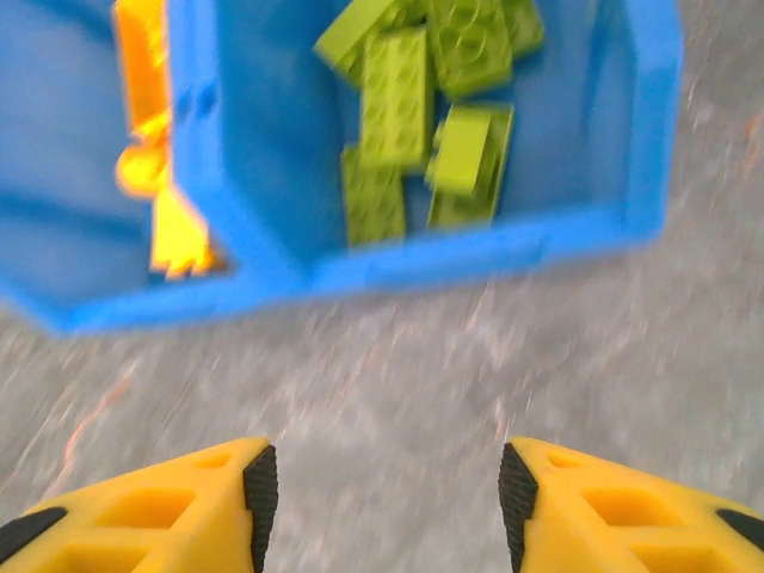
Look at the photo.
Q: State whether the blue bin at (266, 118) appears left or right of the gripper.
A: left
Q: Distance from the jaw tips to the lime green lego at (375, 211) along the approach axis? No need to be exact.
A: 17 cm
Q: Calculate the gripper-frame translation, excluding approach, that aligns the gripper with the lime green studded brick at (399, 86). No need to be exact.
A: 1 cm to the right, then 6 cm up
Q: Determine the axial distance between the fingertips and the blue bin. No need to be exact.
A: 14 cm
Q: What's the distance from my viewpoint to the lime green studded brick at (399, 86)? No need to be exact.
A: 22 cm
Q: In the hand cam, gripper up or down to aim squarely at the blue bin?
A: up
